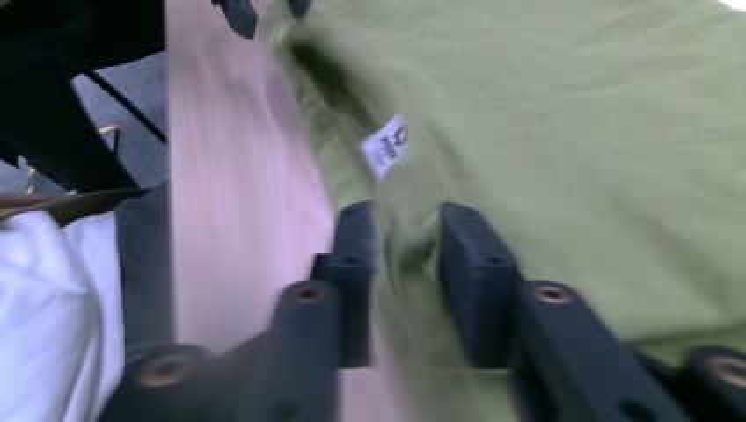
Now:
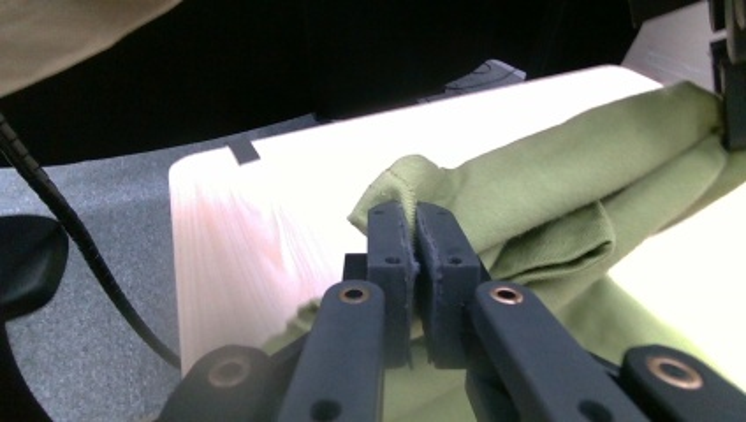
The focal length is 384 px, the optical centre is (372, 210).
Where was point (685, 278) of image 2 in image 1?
out of view
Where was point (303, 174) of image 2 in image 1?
out of view
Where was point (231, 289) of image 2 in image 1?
[202, 18]
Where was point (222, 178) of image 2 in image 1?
out of view
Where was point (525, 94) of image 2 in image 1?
out of view
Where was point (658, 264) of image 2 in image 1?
out of view
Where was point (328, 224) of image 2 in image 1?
out of view
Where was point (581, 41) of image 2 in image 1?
out of view
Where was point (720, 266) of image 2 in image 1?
out of view
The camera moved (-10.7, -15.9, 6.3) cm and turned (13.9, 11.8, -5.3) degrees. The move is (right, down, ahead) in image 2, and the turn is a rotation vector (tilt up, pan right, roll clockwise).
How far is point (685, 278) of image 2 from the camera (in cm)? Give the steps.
Same point in image 1: out of view, so can't triangulate
Estimated depth ~ 27.4 cm
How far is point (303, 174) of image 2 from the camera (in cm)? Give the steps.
Same point in image 1: out of view, so can't triangulate
Estimated depth ~ 36.2 cm
